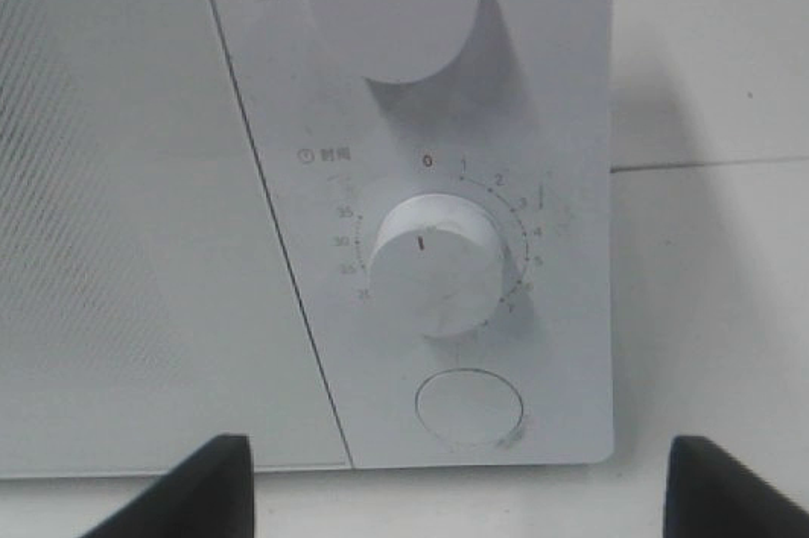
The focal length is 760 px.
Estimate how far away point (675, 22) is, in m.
0.704
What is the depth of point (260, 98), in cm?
19.4
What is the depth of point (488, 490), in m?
0.280
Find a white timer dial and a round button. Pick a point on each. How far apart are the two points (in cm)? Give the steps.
White timer dial: pixel (438, 251), depth ~ 19.5 cm
Round button: pixel (466, 406), depth ~ 25.0 cm
Offset in the image plane ~ 4.9 cm
Depth offset = 25.0 - 19.5 = 5.5 cm
Distance = sqrt(offset in the image plane**2 + depth offset**2) = sqrt(4.9**2 + 5.5**2) = 7.4 cm
